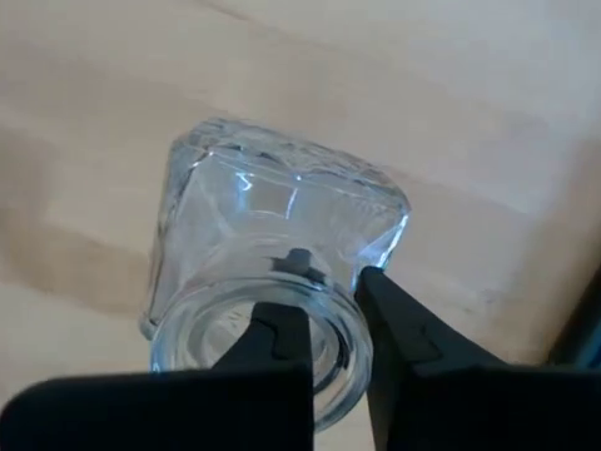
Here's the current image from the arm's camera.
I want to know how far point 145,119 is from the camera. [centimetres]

Looks like 21.8 centimetres.

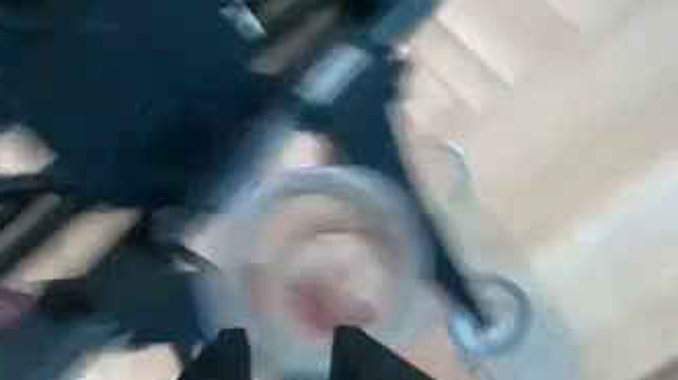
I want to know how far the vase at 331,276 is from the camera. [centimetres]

Looks like 18.9 centimetres.

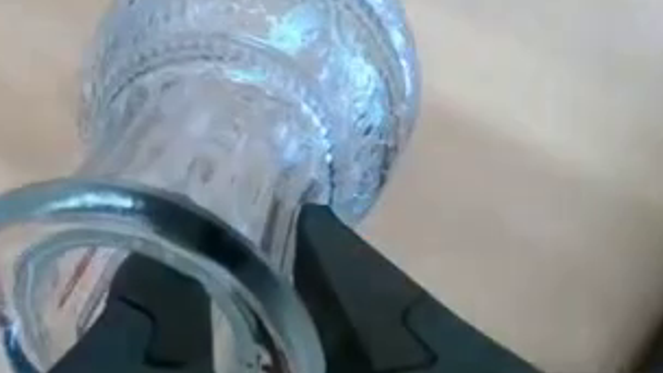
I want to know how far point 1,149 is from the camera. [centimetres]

Looks like 38.4 centimetres.

